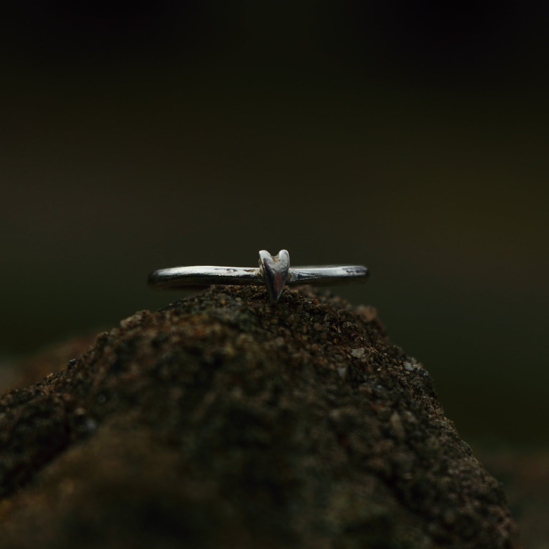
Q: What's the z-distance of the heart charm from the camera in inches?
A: 2.9
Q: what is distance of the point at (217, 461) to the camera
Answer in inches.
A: 2.1
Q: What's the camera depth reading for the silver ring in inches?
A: 2.9
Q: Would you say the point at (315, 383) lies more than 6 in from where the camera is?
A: nope
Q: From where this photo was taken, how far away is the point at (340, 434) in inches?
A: 2.3
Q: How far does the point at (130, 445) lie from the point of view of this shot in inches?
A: 2.1
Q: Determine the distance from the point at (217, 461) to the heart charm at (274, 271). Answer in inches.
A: 0.9
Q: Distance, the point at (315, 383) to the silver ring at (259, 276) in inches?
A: 0.6
